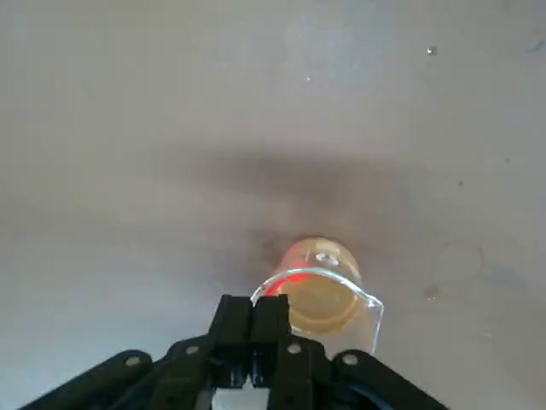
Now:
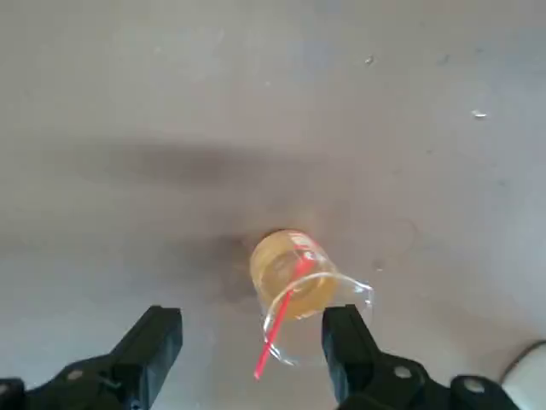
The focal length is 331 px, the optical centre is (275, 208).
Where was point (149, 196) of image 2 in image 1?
[185, 189]
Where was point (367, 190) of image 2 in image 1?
[420, 203]
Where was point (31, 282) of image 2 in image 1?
[81, 257]
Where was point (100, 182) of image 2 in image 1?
[142, 171]
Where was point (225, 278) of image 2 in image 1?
[254, 281]
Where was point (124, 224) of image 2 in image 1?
[161, 213]
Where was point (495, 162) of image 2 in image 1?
out of view
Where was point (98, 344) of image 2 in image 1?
[132, 324]
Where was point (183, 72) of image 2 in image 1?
[223, 66]
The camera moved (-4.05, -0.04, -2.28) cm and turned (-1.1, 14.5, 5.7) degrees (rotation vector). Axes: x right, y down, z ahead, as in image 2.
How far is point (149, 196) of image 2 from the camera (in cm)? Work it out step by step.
In image 1: (185, 189)
Lens distortion: small
Without the rotation = (185, 189) rotated by (1.1, -14.5, -5.7) degrees = (84, 195)
Shift in x = 84 - 149 = -65 px
Pixels from centre = 84 - 275 = -191 px
Depth = (focal length * move right - pixels from centre * move ahead) / shift = (331 * (-4.05) - (-191) * (-2.28)) / (-65) = (-1340.55 - 435.48) / (-65) = -1776.03 / (-65) = 27.3 cm
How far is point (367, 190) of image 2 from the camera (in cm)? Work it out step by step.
In image 1: (420, 203)
Lens distortion: small
Without the rotation = (420, 203) rotated by (1.1, -14.5, -5.7) degrees = (327, 188)
Shift in x = 327 - 367 = -40 px
Pixels from centre = 327 - 275 = 52 px
Depth = (focal length * move right - pixels from centre * move ahead) / shift = (331 * (-4.05) - 52 * (-2.28)) / (-40) = (-1340.55 - (-118.56)) / (-40) = -1221.99 / (-40) = 30.5 cm
